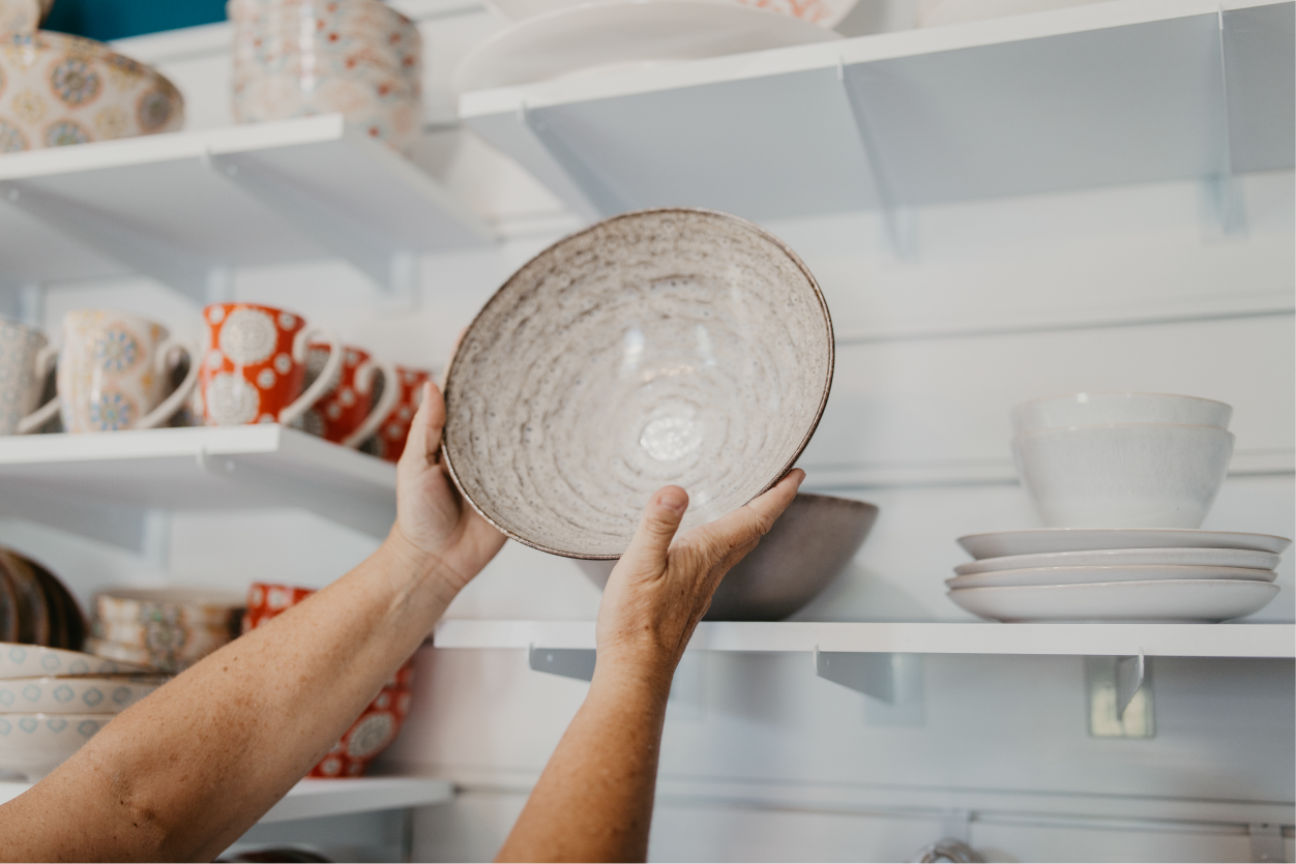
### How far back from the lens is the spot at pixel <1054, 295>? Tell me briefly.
The spot at pixel <1054, 295> sits about 1.420 metres away.

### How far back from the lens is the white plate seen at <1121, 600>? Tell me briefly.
The white plate seen at <1121, 600> sits about 1.088 metres away.

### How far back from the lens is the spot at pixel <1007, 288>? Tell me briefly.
The spot at pixel <1007, 288> sits about 1.434 metres away.

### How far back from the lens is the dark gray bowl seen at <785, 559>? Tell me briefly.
The dark gray bowl seen at <785, 559> sits about 1.195 metres away.

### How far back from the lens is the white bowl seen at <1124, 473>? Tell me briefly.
The white bowl seen at <1124, 473> sits about 1.151 metres away.

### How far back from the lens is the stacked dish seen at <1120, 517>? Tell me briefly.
The stacked dish seen at <1120, 517> sits about 1.155 metres away.

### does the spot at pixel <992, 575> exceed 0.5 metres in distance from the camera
yep

